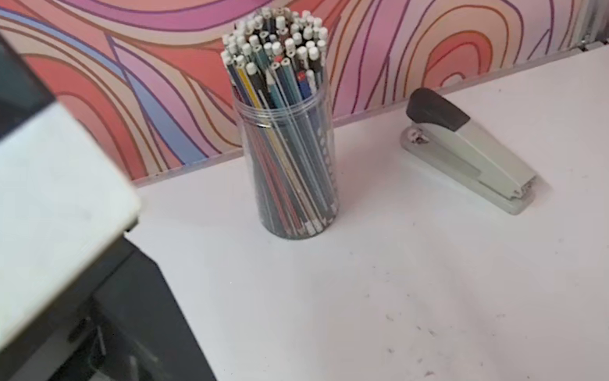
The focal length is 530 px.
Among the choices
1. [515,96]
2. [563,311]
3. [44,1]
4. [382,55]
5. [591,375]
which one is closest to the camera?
[591,375]

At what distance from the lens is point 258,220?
54.5 centimetres

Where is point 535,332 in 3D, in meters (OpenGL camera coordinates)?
(0.187, -0.110, -0.430)

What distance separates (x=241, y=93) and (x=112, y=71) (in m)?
0.238

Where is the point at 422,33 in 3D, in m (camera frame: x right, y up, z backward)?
(0.143, 0.178, -0.675)

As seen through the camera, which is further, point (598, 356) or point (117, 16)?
point (117, 16)

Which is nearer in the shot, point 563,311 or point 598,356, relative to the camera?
point 598,356

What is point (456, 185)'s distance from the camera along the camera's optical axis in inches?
21.67

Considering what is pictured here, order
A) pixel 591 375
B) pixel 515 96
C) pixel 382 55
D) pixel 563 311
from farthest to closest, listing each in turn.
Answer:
pixel 382 55, pixel 515 96, pixel 563 311, pixel 591 375

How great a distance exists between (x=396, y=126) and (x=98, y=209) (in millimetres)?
565

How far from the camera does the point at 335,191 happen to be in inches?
20.78

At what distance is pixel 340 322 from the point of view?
1.493ft

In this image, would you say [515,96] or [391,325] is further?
[515,96]

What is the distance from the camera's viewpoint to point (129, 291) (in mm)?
149

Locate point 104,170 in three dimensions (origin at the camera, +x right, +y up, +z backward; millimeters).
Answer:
(-32, 3, -83)

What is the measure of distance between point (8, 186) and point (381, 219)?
47.3 cm

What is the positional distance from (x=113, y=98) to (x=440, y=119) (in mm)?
365

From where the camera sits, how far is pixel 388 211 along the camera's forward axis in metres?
0.536

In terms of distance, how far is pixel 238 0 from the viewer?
585 millimetres

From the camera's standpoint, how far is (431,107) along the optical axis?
55.1 cm

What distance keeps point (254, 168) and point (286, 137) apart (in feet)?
0.192

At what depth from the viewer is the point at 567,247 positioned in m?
0.484
